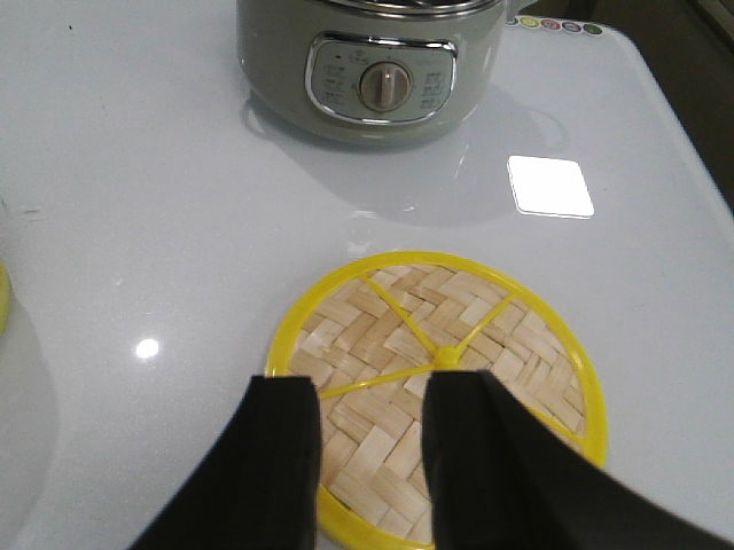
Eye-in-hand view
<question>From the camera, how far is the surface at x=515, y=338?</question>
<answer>380 millimeters.</answer>
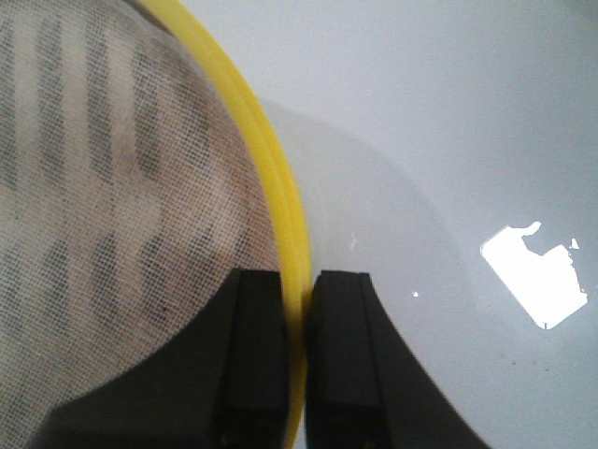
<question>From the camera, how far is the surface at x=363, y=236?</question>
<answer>231 millimeters.</answer>
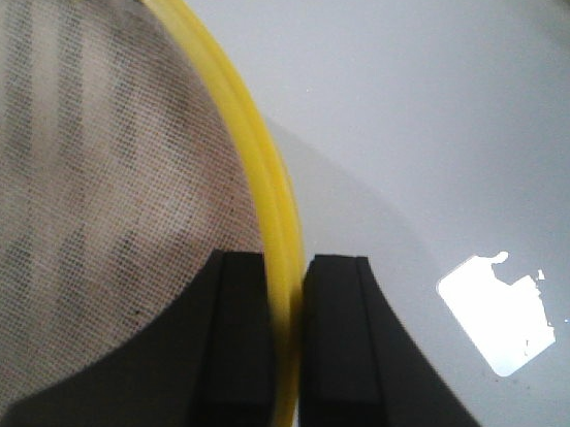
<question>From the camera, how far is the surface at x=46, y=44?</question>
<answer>162 millimeters.</answer>
